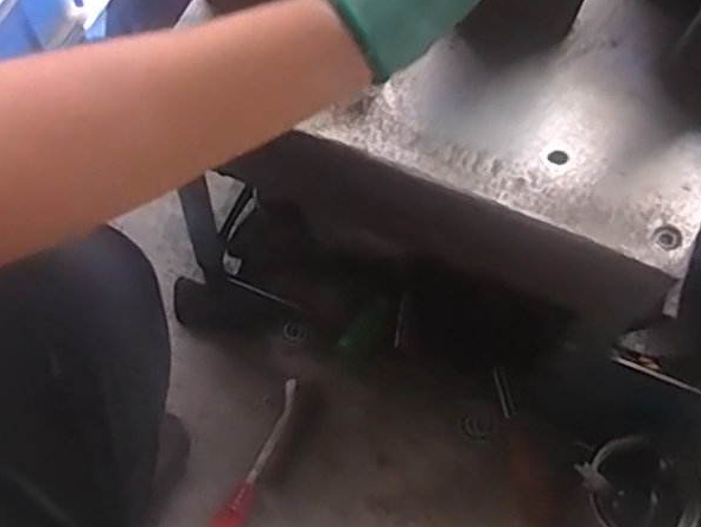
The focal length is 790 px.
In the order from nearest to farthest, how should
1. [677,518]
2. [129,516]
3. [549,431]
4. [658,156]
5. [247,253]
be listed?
1. [129,516]
2. [658,156]
3. [677,518]
4. [549,431]
5. [247,253]

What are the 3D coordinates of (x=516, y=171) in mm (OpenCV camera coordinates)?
(132, -73, 642)

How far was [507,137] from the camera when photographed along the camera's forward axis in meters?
0.65

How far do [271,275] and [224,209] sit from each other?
0.404ft

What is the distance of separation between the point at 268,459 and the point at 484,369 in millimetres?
283

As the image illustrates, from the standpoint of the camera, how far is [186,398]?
1.00m

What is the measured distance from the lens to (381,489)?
3.150ft

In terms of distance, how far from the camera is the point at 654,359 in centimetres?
78.0

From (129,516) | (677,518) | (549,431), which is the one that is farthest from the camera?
(549,431)

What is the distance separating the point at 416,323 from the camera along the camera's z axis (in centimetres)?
99.3

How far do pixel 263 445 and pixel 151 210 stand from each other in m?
0.37

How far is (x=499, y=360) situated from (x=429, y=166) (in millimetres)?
391

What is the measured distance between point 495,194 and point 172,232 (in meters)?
0.58

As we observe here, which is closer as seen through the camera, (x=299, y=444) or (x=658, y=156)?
(x=658, y=156)

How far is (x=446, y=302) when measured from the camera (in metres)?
0.99

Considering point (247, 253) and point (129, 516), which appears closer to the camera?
point (129, 516)

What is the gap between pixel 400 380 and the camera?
98.3cm

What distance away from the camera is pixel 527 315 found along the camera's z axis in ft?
3.12

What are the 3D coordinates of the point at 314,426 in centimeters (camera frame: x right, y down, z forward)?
(-4.4, 20.1, 97.3)

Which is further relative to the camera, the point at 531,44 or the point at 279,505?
the point at 279,505

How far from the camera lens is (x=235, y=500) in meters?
0.94

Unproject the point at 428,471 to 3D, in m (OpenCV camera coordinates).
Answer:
(0.094, 0.252, 0.963)

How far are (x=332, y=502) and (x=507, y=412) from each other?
23.5cm
